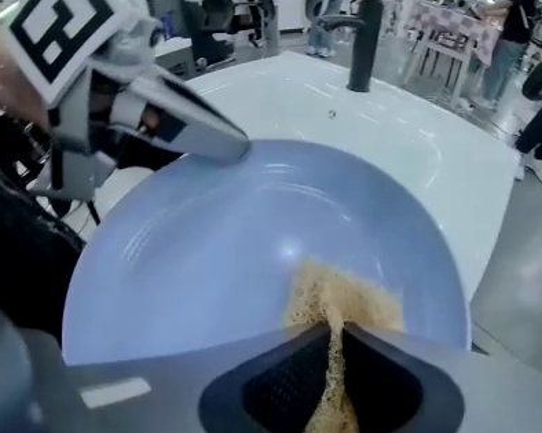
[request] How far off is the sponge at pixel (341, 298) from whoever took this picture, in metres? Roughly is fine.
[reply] 0.11 metres
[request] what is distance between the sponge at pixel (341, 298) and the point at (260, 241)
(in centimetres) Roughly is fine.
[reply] 8 centimetres
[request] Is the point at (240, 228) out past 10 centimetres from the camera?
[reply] yes
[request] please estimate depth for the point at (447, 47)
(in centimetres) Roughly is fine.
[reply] 95 centimetres
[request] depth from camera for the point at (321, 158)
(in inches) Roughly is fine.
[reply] 6 inches
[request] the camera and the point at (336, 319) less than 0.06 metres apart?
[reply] no
